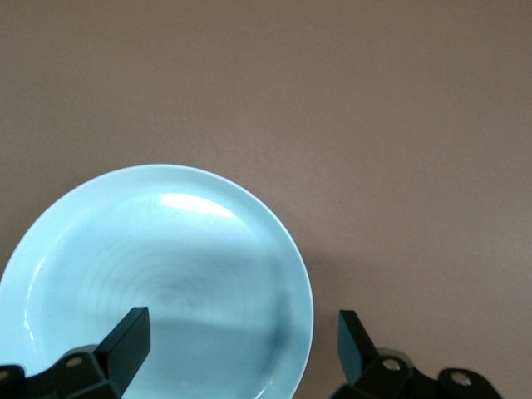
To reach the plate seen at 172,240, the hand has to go left.
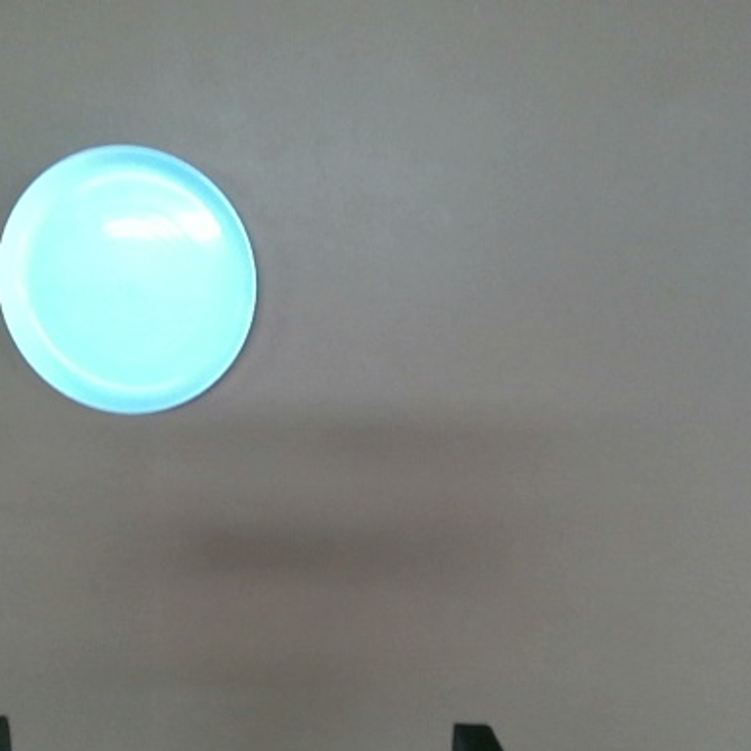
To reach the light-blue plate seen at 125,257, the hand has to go left.
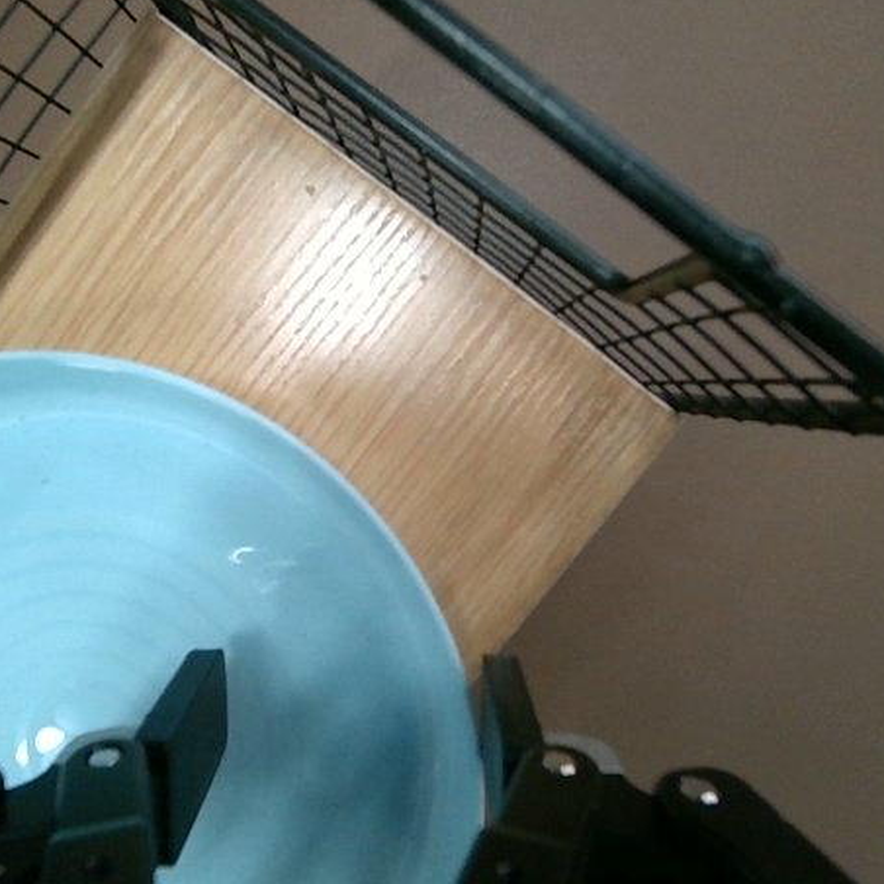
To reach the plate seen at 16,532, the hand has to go left.
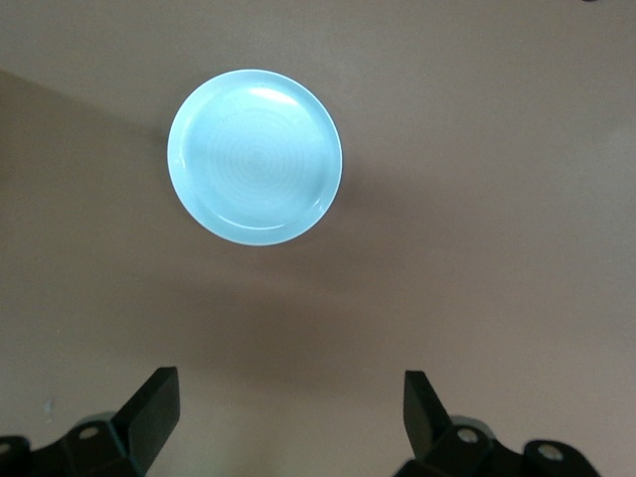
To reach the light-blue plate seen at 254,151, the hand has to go left.
